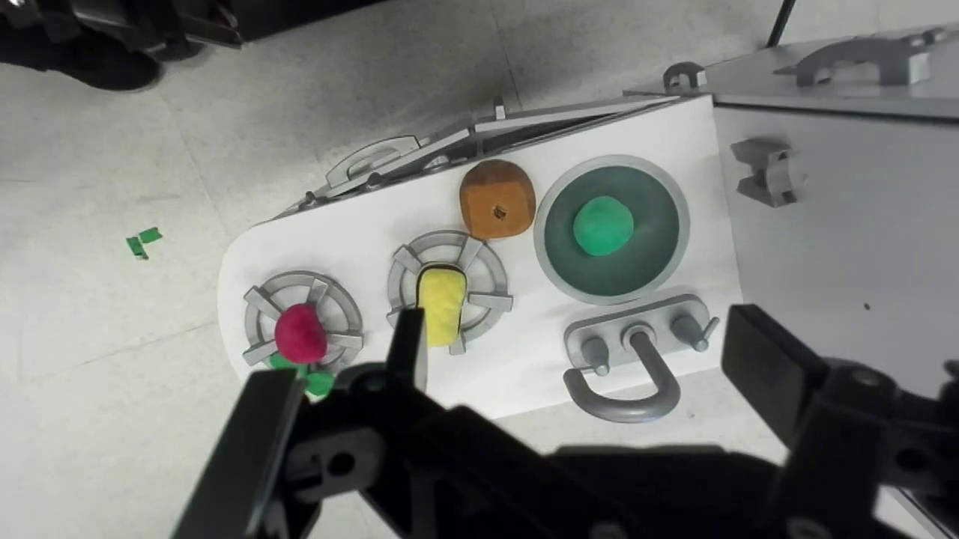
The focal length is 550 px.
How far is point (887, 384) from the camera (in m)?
0.11
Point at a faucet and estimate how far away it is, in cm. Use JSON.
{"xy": [626, 410], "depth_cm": 47.0}
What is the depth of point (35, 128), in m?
1.01
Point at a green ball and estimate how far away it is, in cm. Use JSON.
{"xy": [604, 227], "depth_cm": 58.1}
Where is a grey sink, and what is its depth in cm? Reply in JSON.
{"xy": [599, 282], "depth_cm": 59.5}
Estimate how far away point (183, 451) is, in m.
1.25
